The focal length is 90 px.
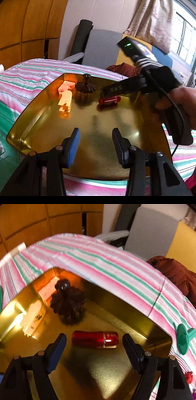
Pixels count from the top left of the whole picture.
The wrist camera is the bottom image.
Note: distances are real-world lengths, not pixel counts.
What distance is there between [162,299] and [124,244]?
79.6cm

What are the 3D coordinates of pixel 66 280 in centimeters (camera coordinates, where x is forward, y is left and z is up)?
(12.7, 4.5, 3.2)

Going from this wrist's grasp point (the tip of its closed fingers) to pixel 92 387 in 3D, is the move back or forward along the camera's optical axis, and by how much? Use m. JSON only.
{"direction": "back", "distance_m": 0.028}

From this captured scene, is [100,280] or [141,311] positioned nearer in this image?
[141,311]

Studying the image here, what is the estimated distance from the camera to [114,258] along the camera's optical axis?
0.930 feet

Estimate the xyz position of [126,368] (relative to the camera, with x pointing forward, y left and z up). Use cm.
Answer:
(11.6, -4.9, -10.6)

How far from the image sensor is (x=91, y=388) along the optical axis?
0.096m

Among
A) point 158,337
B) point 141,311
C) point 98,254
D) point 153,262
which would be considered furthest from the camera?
point 153,262

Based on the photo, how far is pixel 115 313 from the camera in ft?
0.522

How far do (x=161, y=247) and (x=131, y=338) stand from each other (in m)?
0.812

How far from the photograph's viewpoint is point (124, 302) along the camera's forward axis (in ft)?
0.428

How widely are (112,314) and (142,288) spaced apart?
0.114 meters

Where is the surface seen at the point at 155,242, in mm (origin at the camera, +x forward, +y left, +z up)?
(533, -473, 498)

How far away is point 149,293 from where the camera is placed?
0.670 feet

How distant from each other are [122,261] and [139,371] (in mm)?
295

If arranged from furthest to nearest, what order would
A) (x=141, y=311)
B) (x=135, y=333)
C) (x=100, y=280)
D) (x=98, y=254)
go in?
(x=98, y=254) → (x=100, y=280) → (x=141, y=311) → (x=135, y=333)

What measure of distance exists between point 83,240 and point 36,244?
32.4cm

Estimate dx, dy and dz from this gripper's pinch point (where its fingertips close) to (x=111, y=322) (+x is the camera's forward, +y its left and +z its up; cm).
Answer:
(3.6, -2.8, 1.1)

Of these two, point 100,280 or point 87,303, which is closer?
point 87,303

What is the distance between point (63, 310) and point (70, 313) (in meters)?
0.013

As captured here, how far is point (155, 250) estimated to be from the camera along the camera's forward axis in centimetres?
57.2

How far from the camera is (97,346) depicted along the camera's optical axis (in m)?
0.122

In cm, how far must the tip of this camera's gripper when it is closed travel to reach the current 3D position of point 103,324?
3.7

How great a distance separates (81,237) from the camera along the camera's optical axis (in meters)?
0.424

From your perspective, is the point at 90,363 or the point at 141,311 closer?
the point at 90,363

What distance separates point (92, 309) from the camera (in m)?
0.174

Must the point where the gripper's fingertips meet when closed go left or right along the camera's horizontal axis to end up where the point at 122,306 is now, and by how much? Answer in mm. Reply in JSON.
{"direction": "right", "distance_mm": 42}
